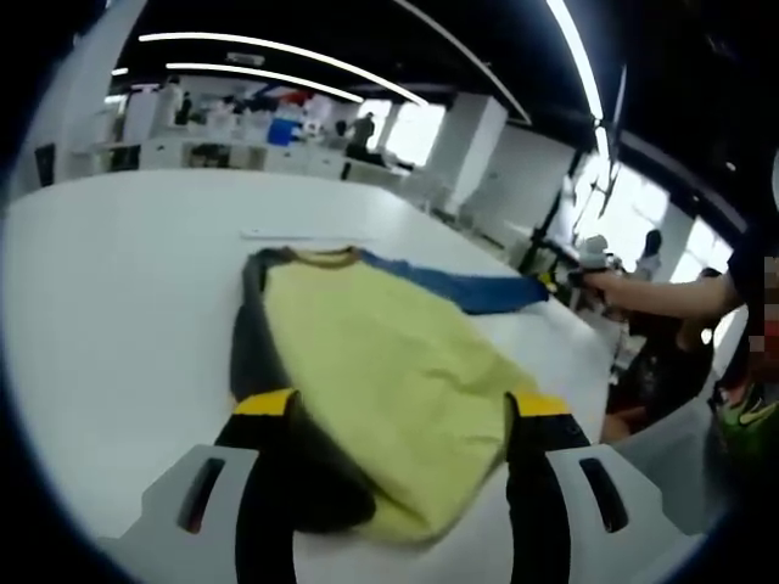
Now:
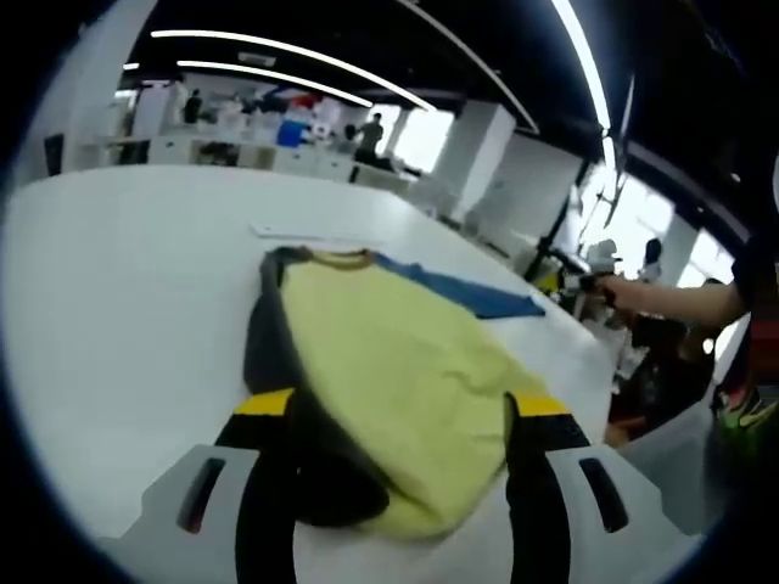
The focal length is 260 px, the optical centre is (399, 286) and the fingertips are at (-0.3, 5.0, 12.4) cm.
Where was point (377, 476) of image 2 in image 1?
[362, 481]
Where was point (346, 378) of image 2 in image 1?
[330, 381]
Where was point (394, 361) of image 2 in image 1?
[380, 362]
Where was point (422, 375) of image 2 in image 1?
[409, 374]
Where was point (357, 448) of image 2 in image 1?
[342, 453]
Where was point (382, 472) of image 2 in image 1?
[368, 477]
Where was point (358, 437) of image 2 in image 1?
[343, 441]
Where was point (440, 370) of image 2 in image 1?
[427, 369]
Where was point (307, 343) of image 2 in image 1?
[290, 347]
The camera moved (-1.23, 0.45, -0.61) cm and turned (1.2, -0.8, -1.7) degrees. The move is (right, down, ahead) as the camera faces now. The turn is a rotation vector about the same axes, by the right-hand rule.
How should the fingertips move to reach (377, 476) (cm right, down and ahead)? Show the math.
Match in image 1: (362, 481)
Lens distortion: too large to triangulate
Depth ~ 13.5 cm
Right of the camera ~ -1.4 cm
Down from the camera ~ 12.4 cm
Offset = (right, down, depth) - fingertips = (-1.4, 12.4, 13.5) - (-0.3, 5.0, 12.4) = (-1.1, 7.4, 1.1) cm
Would closing now pinch that exact spot? no
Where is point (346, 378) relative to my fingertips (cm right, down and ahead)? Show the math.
Match in image 1: (330, 381)
Lens distortion: too large to triangulate
Depth ~ 20.7 cm
Right of the camera ~ -4.5 cm
Down from the camera ~ 7.9 cm
Offset = (right, down, depth) - fingertips = (-4.5, 7.9, 20.7) - (-0.3, 5.0, 12.4) = (-4.2, 2.9, 8.3) cm
Would closing now pinch that exact spot? no
